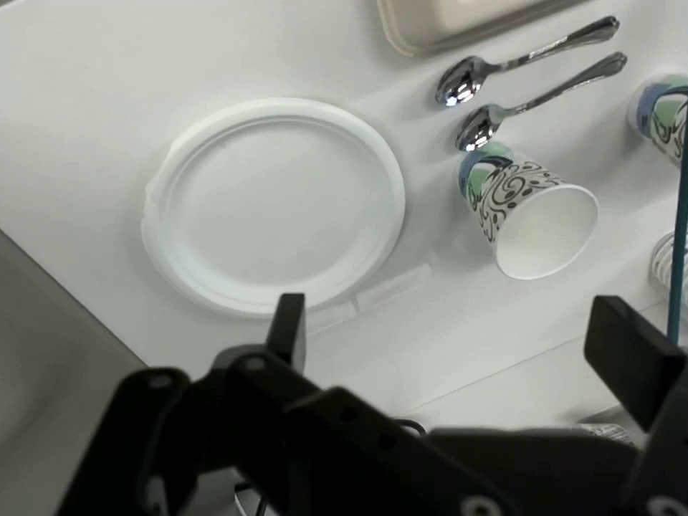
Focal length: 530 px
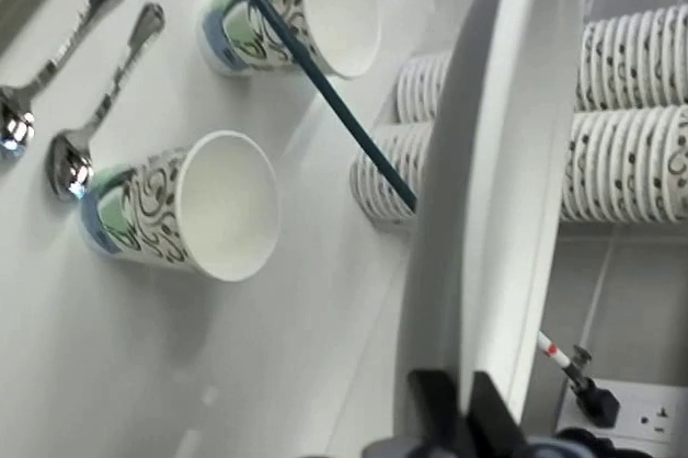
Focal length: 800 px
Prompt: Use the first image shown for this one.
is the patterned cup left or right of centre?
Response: right

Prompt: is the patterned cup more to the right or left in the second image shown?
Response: left

